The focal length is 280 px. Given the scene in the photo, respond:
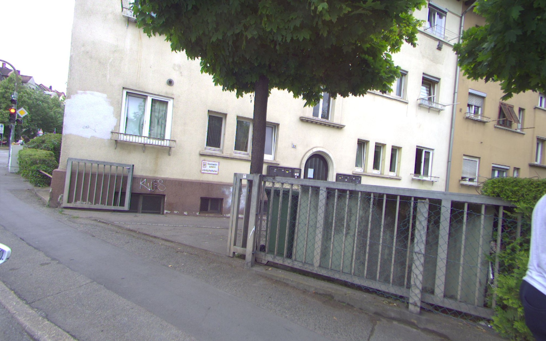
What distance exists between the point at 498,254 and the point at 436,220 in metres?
0.58

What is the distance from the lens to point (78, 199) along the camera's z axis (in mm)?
6617

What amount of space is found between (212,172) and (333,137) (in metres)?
4.36

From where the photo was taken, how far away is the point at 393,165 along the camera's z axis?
1164 centimetres

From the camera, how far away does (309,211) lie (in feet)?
11.8

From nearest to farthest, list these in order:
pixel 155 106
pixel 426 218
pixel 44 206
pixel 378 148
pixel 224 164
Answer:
pixel 426 218
pixel 44 206
pixel 155 106
pixel 224 164
pixel 378 148

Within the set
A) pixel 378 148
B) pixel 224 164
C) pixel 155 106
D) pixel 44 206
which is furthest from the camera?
pixel 378 148

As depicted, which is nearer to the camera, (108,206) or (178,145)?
(108,206)

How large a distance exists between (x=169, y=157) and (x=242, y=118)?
2423mm

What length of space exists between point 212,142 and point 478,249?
692 cm

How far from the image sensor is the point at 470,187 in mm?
13004

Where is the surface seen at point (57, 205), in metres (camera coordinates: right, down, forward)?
(-4.97, 0.61, 6.44)

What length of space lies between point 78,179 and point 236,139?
4.19 meters

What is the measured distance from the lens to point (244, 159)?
837cm

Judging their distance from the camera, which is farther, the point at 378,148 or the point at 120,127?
the point at 378,148

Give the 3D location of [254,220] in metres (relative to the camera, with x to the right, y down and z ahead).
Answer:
(-0.61, 1.23, 8.45)

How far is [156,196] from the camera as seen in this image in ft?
24.8

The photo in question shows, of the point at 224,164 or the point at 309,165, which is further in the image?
the point at 309,165

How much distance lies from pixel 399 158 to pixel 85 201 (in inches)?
420

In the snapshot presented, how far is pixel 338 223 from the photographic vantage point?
347 cm

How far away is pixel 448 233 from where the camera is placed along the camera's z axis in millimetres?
2789

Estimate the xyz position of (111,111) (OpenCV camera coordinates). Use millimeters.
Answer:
(-4026, -1582, 6928)

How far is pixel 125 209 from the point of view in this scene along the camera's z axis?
692cm
